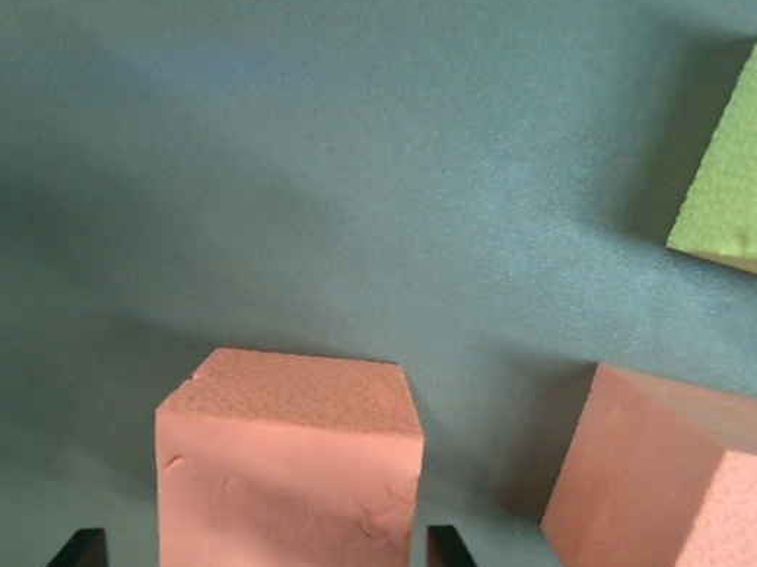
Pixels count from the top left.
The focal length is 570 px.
### Which half of the frame is the better place to drop a tool that must not touch the yellow block located at column 721, row 226, right or left?
Options: right | left
left

### If the orange foam block located at column 290, row 454 were nudged slightly to the right from the camera's view, would the orange foam block located at column 290, row 454 and the yellow block located at column 721, row 226 end up further apart or closer together?
Options: closer together | further apart
closer together

### Sorting by position in the frame with the highest in the image listed first, which of the orange foam block located at column 290, row 454 or the yellow block located at column 721, row 226 comes first?
Options: the orange foam block | the yellow block
the yellow block

### If the photo were flipped upside down, which of the yellow block located at column 721, row 226 or the orange foam block located at column 290, row 454 would end up nearer the top edge?
Options: the orange foam block | the yellow block
the orange foam block

